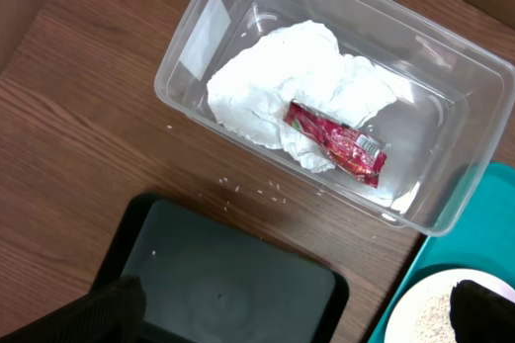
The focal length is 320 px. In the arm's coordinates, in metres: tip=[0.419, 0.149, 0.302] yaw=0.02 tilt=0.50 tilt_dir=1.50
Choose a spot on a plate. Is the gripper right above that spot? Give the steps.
Plate: at (409, 307)
Where the gripper would land: (288, 217)
Offset right in the picture: about 0.149 m
Offset up in the picture: about -0.110 m
Picture right, in the arm's axes = (cos(yaw), sin(yaw)) = (cos(0.02), sin(0.02)) = (1.000, 0.020)
Picture up, in the arm's axes = (-sin(yaw), cos(yaw)) = (-0.020, 1.000)
Move = offset right * picture right + offset up * picture up = 0.149 * (1.000, 0.020) + (-0.110) * (-0.020, 1.000) = (0.151, -0.107) m
Target = tip + move = (0.419, 0.149) + (0.151, -0.107) = (0.570, 0.042) m
Length of the move = sqrt(0.151^2 + (-0.107)^2) = 0.185 m
Lined up (within 0.02 m)? 0.185 >= 0.02, so no
